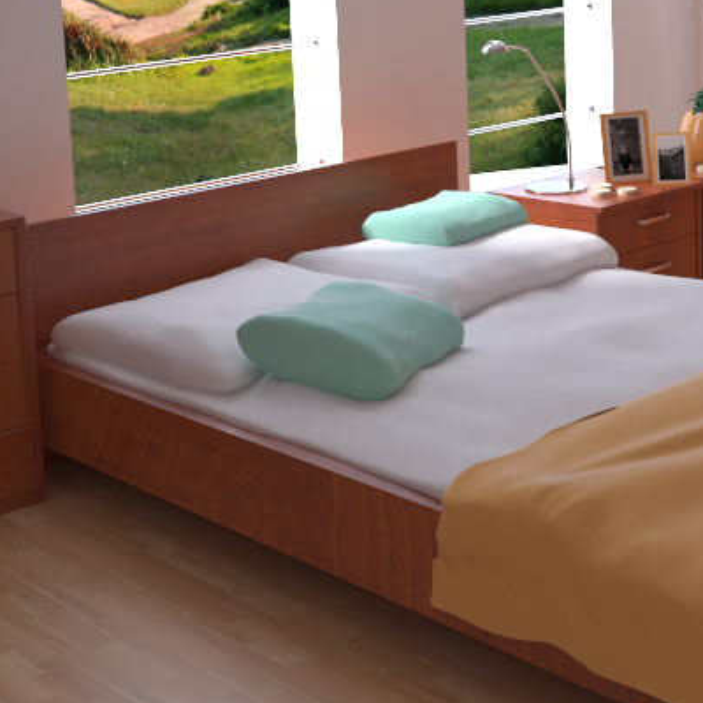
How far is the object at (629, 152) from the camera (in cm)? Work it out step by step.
Edges: (623, 112), (629, 184)
True size ~ 19.3 cm
Size in pixels = sqrt((629 - 623)**2 + (184 - 112)**2) = 72 px
Focal length ~ 1560 px
Distance = focal length * true size / size in pixels = 1560 * 19.3 / 72 = 418.2 cm
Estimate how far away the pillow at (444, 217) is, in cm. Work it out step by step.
Edges: (365, 218), (527, 217)
True size ~ 40.1 cm
Size in pixels = sqrt((527 - 365)**2 + (218 - 217)**2) = 162 px
Distance = focal length * true size / size in pixels = 1560 * 40.1 / 162 = 386.1 cm
